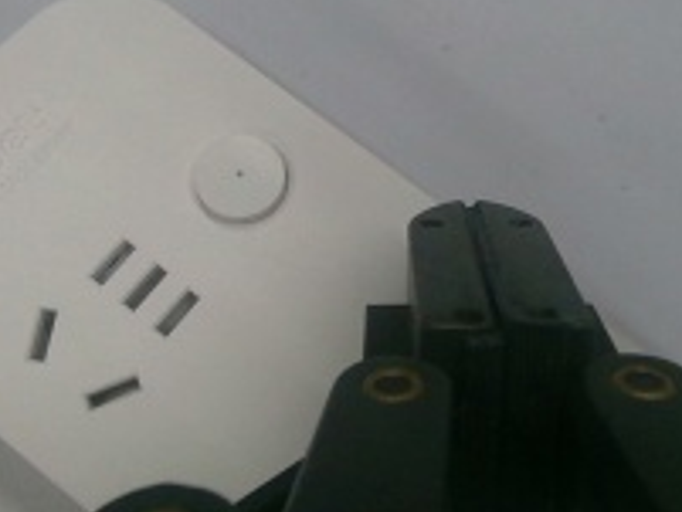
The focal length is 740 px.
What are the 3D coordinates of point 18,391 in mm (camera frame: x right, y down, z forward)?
(-45, 19, 106)

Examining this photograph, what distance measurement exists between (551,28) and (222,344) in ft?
0.337

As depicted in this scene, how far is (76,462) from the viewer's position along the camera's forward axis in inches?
4.11

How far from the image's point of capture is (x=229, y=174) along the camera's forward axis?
0.113 metres

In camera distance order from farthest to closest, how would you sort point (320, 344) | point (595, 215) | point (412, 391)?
point (595, 215)
point (320, 344)
point (412, 391)

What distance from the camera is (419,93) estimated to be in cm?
15.3

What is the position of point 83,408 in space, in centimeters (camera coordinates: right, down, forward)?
(-3.6, 2.1, 10.6)

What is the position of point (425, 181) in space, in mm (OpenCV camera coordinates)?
(18, -15, 149)

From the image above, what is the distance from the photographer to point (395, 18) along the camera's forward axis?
15.7cm

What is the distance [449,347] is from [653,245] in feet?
0.300

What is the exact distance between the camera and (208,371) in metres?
0.108

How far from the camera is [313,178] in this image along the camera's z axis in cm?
11.5

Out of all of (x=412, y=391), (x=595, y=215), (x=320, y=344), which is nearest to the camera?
(x=412, y=391)

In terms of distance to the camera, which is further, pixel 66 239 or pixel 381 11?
pixel 381 11

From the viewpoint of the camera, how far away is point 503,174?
0.493 ft

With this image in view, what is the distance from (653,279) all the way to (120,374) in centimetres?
10.3

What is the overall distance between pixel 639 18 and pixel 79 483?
0.474ft

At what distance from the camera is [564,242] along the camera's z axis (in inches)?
5.81

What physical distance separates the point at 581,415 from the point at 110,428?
2.58 inches

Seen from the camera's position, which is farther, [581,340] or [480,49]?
[480,49]

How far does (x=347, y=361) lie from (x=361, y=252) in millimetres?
16

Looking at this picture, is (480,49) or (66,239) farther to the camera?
(480,49)

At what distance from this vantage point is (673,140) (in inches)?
6.05
